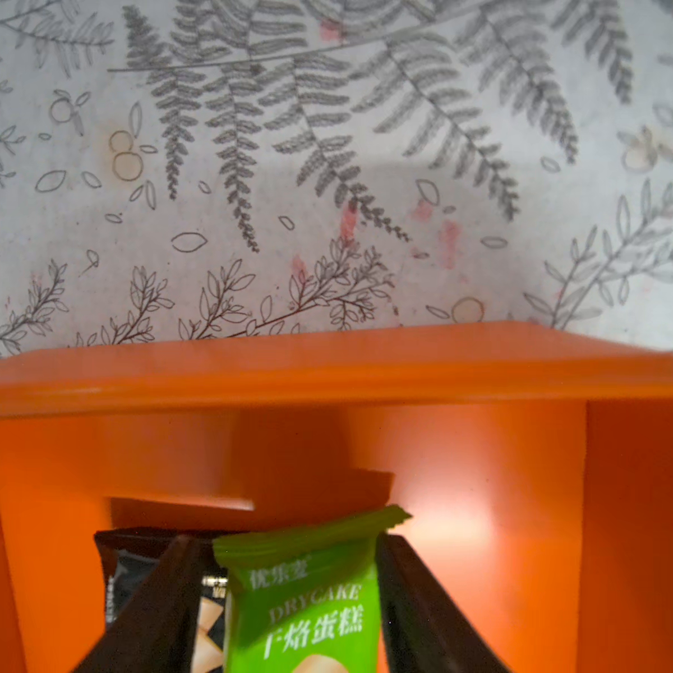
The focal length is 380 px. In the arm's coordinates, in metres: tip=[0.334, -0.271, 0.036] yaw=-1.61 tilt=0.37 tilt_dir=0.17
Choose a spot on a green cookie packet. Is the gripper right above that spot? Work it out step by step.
Green cookie packet: pixel (305, 607)
Spot straight below the gripper: (282, 545)
Offset right in the image ≈ 0.006 m
Offset up in the image ≈ -0.014 m
Image right, in the arm's axes = (cos(yaw), sin(yaw)) = (cos(-1.61), sin(-1.61)) = (-0.039, -0.999)
Image up, in the arm's axes = (-sin(yaw), cos(yaw)) = (0.999, -0.039)
Move = offset right × image right + offset up × image up = 0.006 × (-0.039, -0.999) + (-0.014) × (0.999, -0.039) = (-0.014, -0.005) m
Goal = tip + move = (0.334, -0.271) + (-0.014, -0.005) = (0.320, -0.276) m
Length of the move = √((-0.014)² + (-0.005)²) = 0.015 m
Lined up (within 0.02 m)? 0.015 < 0.02, so yes
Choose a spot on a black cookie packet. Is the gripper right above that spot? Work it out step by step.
Black cookie packet: pixel (120, 576)
Spot straight below the gripper: (282, 545)
Offset right in the image ≈ -0.048 m
Offset up in the image ≈ -0.016 m
Image right, in the arm's axes = (cos(yaw), sin(yaw)) = (cos(-1.61), sin(-1.61)) = (-0.039, -0.999)
Image up, in the arm's axes = (-sin(yaw), cos(yaw)) = (0.999, -0.039)
Move = offset right × image right + offset up × image up = -0.048 × (-0.039, -0.999) + (-0.016) × (0.999, -0.039) = (-0.014, 0.049) m
Goal = tip + move = (0.334, -0.271) + (-0.014, 0.049) = (0.320, -0.222) m
Length of the move = √((-0.014)² + 0.049²) = 0.051 m
Lined up (within 0.02 m)? 0.051 ≥ 0.02, so no
